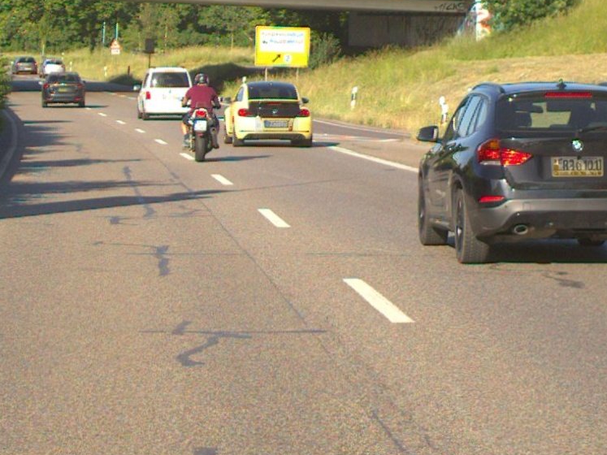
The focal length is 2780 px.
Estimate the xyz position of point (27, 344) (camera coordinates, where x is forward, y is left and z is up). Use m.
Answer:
(16.01, 1.59, -0.67)

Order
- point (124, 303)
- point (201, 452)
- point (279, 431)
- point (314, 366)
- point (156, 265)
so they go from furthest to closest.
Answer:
point (156, 265)
point (124, 303)
point (314, 366)
point (279, 431)
point (201, 452)

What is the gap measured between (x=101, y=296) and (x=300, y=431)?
24.7 ft

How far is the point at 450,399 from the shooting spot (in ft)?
43.9

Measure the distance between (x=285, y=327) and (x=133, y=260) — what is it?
6291 millimetres

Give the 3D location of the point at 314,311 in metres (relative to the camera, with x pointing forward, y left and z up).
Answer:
(18.33, -0.08, -0.55)

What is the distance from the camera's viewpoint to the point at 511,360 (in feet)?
50.0

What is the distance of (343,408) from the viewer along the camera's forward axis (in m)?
13.0

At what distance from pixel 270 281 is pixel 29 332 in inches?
173

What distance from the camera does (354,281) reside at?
834 inches

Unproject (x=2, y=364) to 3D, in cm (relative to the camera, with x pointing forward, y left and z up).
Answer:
(1480, 160, -72)

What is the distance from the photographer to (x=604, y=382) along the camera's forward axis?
14352mm

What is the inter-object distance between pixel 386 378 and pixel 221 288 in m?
6.04

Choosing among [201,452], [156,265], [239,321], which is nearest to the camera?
[201,452]

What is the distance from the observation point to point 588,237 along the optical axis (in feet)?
74.1

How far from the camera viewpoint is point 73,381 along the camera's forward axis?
555 inches

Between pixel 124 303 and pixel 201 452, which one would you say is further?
pixel 124 303

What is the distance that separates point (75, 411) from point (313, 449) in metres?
1.64

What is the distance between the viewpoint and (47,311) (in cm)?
1813

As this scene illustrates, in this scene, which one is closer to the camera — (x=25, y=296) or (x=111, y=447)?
(x=111, y=447)

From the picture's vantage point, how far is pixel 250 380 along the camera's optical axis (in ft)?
46.4

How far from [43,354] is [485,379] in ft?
8.42

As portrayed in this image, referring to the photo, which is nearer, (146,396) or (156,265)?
(146,396)
